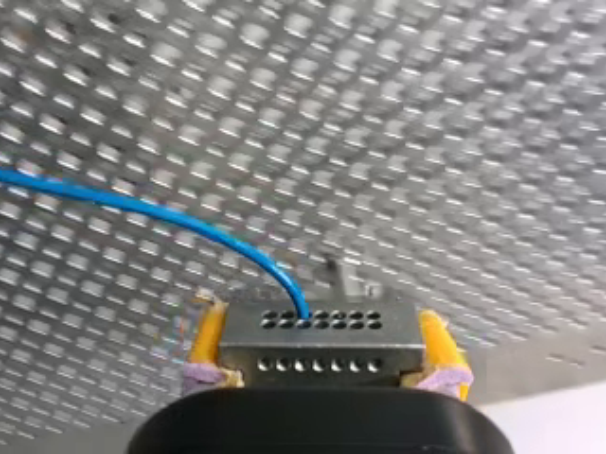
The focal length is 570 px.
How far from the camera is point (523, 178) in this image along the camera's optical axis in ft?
1.025

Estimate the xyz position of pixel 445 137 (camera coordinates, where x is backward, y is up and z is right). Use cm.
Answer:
(-29.4, 4.6, 7.4)

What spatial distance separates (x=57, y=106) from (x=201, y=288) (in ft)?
0.413

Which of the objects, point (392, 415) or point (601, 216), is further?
point (601, 216)

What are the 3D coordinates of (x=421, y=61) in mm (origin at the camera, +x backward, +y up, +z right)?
(-271, 78, 56)

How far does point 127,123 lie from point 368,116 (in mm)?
117

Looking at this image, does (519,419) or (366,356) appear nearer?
(366,356)

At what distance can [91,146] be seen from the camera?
0.282 m

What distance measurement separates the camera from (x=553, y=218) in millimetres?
329

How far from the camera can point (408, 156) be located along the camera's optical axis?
29.9cm

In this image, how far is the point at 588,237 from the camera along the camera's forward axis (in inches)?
13.35

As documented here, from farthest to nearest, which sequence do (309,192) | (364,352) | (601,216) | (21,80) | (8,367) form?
(8,367)
(601,216)
(309,192)
(21,80)
(364,352)

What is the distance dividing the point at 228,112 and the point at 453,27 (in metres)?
0.112

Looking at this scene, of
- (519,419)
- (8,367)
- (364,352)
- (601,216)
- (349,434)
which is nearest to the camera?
(349,434)

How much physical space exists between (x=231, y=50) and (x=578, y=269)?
24.7cm

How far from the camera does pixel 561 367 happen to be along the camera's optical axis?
0.404 metres

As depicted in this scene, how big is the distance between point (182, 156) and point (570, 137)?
0.202m

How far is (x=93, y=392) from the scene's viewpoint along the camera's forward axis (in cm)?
37.8

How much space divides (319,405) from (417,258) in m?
0.262

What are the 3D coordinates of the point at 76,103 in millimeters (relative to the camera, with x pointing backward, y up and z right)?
(-270, 58, -105)

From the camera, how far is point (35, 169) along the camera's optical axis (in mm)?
287

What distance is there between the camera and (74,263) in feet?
1.050

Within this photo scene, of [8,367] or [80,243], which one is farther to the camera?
[8,367]
